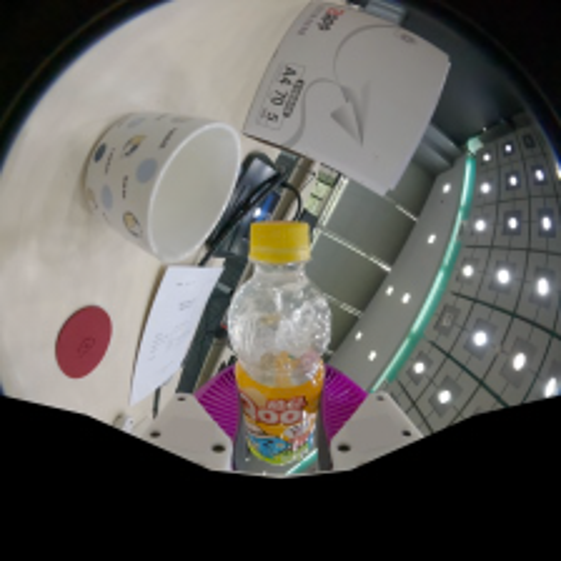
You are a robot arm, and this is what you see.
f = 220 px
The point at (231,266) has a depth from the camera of 5.7 feet.
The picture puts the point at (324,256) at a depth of 16.5 feet.
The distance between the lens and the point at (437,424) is 4.6 feet.
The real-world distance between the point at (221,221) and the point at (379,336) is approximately 13.8 feet.
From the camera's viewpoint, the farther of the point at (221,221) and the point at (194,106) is the point at (221,221).
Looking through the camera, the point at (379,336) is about 12.6 feet away.
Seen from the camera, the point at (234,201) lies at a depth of 1.1 feet.
